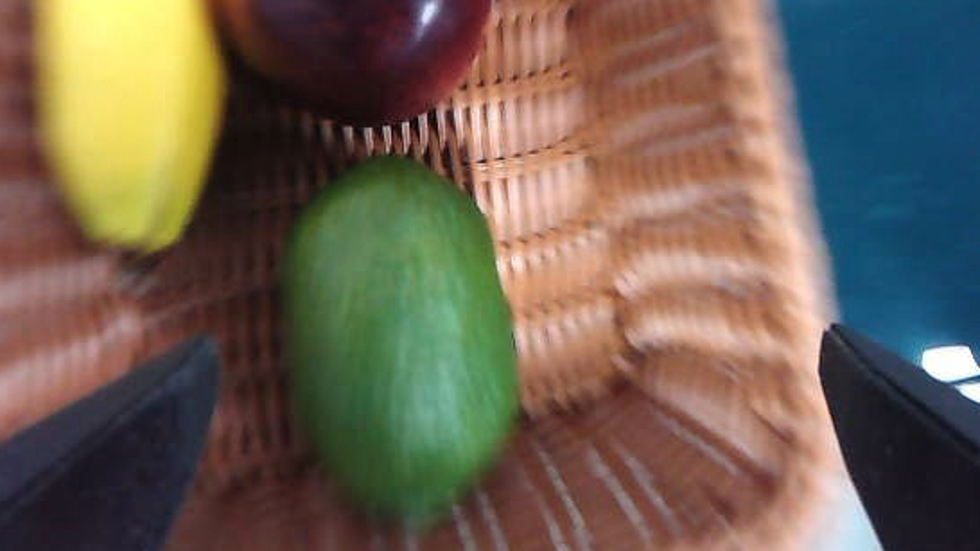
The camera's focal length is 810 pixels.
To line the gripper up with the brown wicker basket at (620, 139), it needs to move 1.1 inches to the right.
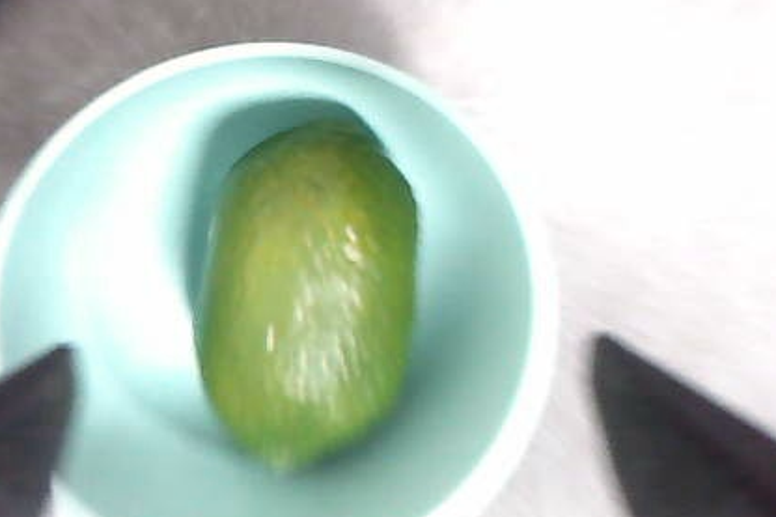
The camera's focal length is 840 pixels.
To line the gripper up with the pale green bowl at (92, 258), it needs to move 2.7 inches to the left.
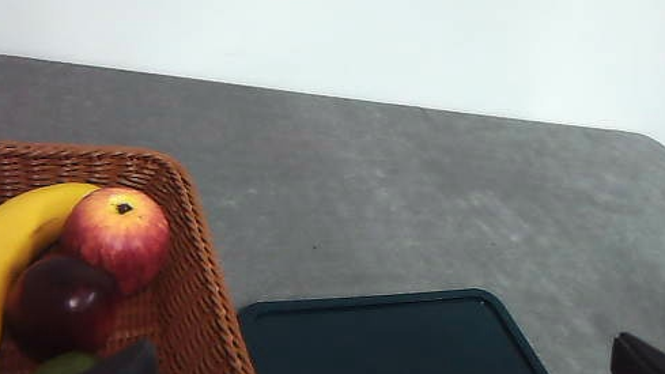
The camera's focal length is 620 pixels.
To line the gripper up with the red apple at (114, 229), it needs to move 7.2 inches to the left.
